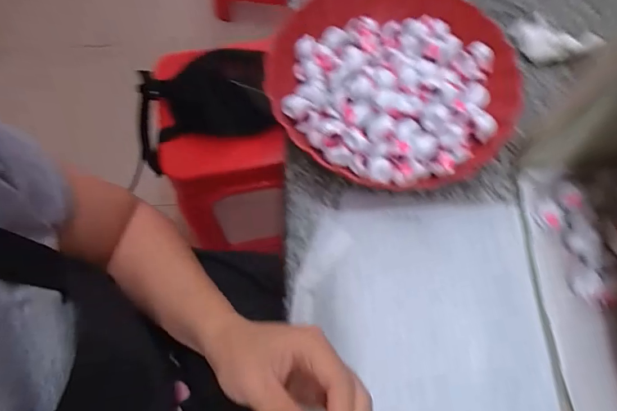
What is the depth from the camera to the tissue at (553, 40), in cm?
43.5
